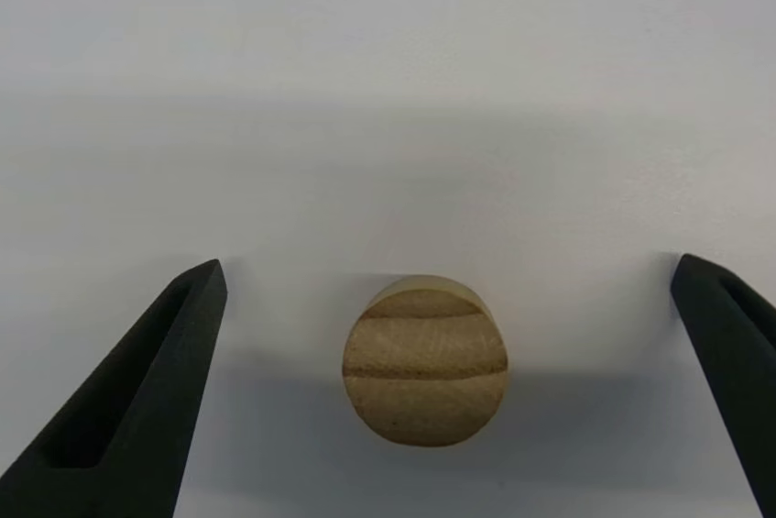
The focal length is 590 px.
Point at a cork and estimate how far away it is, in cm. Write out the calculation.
Position in the image: (425, 361)
Edges: (343, 361), (508, 361)
Size in pixels = 508 - 343 = 165 px
Real size ≈ 3.1 cm
Distance = focal length × real size / size in pixels = 590 × 3.1 / 165 = 11.1 cm
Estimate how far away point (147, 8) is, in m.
0.125
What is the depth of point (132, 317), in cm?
14.0
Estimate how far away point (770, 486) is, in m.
0.088
